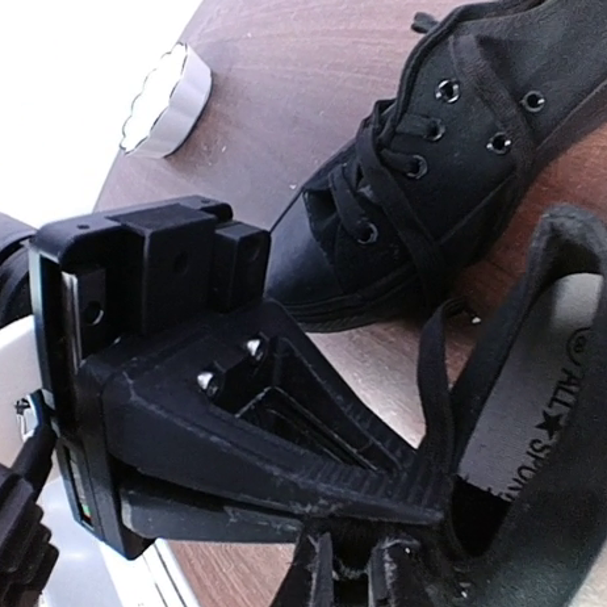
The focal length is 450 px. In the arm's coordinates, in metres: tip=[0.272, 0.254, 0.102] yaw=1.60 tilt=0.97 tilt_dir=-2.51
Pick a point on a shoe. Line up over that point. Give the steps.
Shoe: pixel (507, 82)
Going straight down, the gripper lands at: (349, 551)
Error right in the image ≈ 0.048 m
Error up in the image ≈ 0.137 m
Image right, in the arm's axes = (cos(yaw), sin(yaw)) = (cos(1.60), sin(1.60)) = (-0.029, 1.000)
Image up, in the arm's axes = (-sin(yaw), cos(yaw)) = (-1.000, -0.029)
Move = error right × image right + error up × image up = 0.048 × (-0.029, 1.000) + 0.137 × (-1.000, -0.029) = (-0.138, 0.044) m
Goal = tip + move = (0.272, 0.254) + (-0.138, 0.044) = (0.134, 0.298) m
Length of the move = √((-0.138)² + 0.044²) = 0.145 m
Lined up before the move (within 0.02 m)? 0.145 ≥ 0.02, so no
